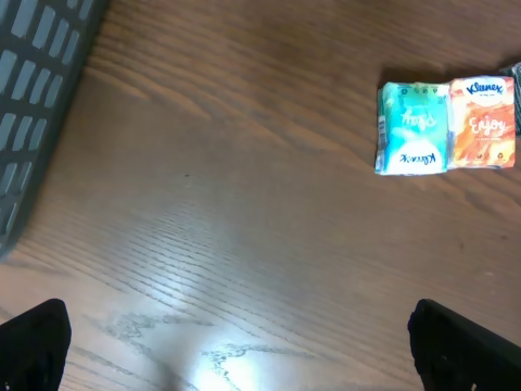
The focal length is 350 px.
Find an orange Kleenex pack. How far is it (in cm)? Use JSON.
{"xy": [483, 96], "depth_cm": 28.0}
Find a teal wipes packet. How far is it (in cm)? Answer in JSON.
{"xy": [415, 136], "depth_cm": 28.3}
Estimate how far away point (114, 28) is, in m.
0.316
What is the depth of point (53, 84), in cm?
26.7
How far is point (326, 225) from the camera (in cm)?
32.5
